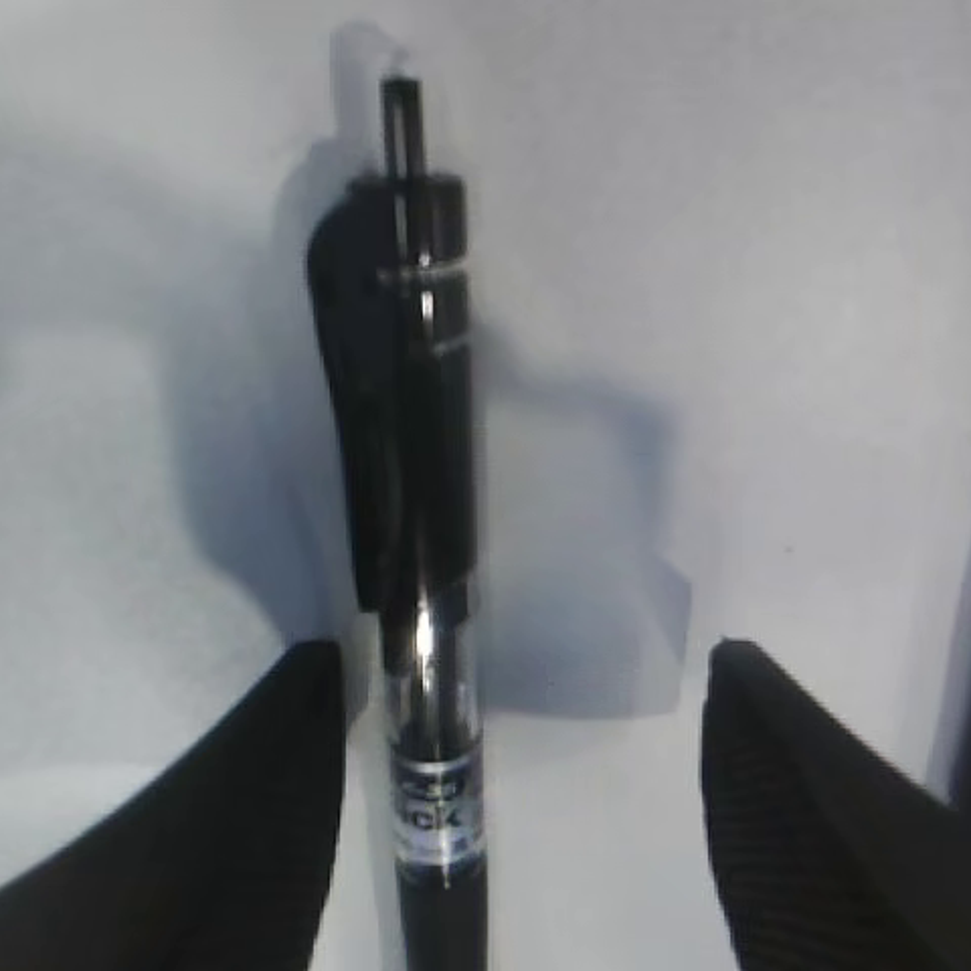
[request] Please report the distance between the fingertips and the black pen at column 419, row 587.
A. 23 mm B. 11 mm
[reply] A
